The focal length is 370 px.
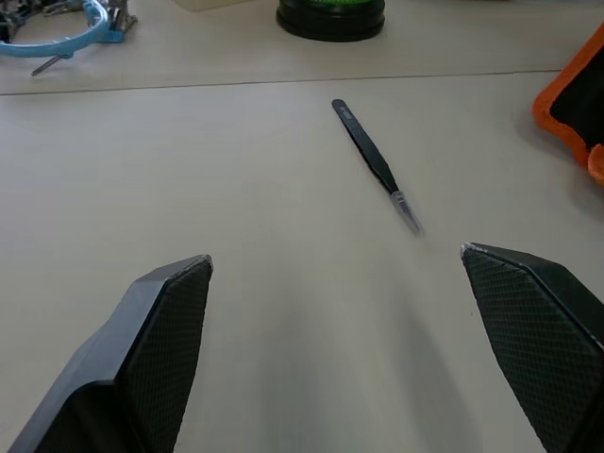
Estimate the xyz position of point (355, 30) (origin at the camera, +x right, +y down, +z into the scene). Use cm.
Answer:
(4.0, -14.6, 27.6)

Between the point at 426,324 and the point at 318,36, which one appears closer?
the point at 426,324

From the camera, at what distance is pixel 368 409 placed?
112 mm

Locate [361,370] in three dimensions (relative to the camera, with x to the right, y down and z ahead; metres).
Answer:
(0.019, 0.047, 0.119)

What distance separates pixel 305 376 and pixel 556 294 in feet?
0.246

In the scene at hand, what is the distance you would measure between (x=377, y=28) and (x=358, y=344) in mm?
258

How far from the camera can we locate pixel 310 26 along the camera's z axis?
0.944 feet

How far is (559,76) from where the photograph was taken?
0.228 meters

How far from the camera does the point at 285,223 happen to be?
157 mm

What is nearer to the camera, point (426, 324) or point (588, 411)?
point (588, 411)

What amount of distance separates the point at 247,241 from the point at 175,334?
76 mm

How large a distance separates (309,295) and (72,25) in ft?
0.953

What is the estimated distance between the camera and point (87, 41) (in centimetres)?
23.5

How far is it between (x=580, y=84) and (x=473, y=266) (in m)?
0.192

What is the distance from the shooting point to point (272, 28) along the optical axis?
0.293 meters

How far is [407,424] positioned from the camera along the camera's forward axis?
0.358 ft

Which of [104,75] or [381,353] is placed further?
[104,75]

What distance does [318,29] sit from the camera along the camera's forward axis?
0.284 m

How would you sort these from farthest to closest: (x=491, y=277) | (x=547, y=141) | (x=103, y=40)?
1. (x=103, y=40)
2. (x=547, y=141)
3. (x=491, y=277)

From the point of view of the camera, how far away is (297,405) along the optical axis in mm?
109

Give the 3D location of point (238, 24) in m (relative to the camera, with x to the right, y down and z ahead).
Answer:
(-0.051, -0.161, 0.295)

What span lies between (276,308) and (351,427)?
4.4 cm

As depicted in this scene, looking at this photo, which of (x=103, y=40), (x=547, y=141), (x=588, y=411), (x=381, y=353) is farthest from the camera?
(x=103, y=40)
